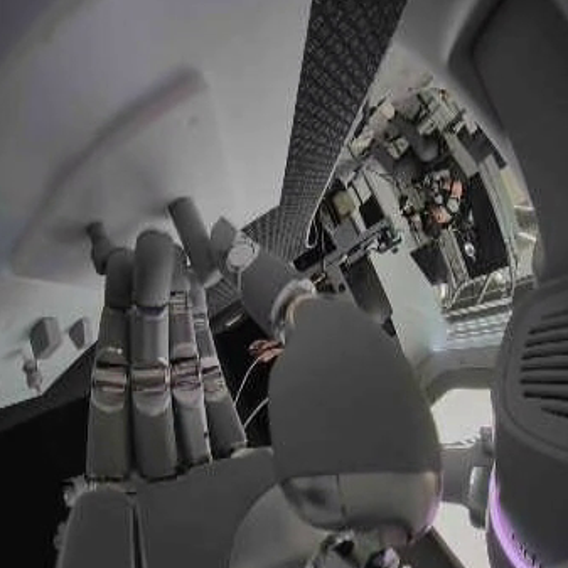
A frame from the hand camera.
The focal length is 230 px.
Is the gap between the camera and the spot at pixel (x=164, y=101) smaller than 0.03 metres? Write 1 for yes and 0 for no.
0

Check if the spot at pixel (x=417, y=135) is closer to camera than the spot at pixel (x=268, y=115). Write 1 for yes and 0 for no.
0

distance camera the spot at pixel (x=155, y=211)
In meters, please.
About 0.113 metres

